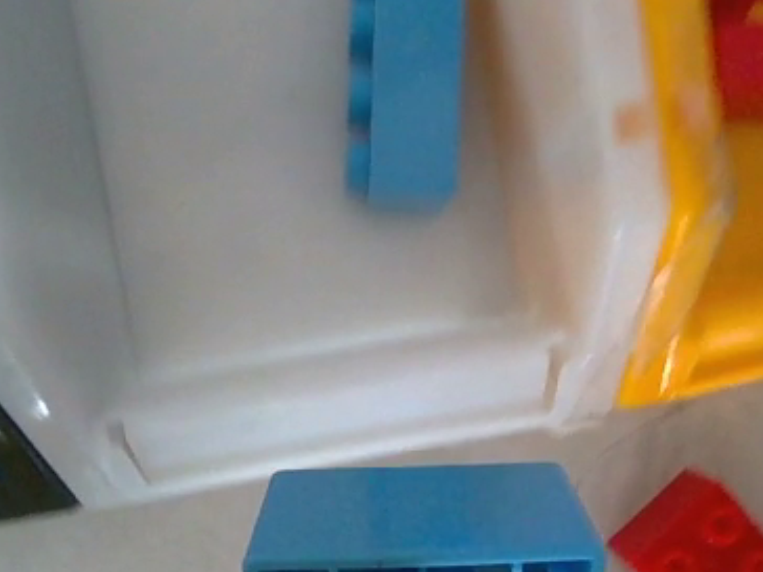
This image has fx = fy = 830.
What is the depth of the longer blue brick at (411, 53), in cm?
19.1
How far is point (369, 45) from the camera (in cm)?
18.0
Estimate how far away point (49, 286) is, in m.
0.151
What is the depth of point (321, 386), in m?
0.170
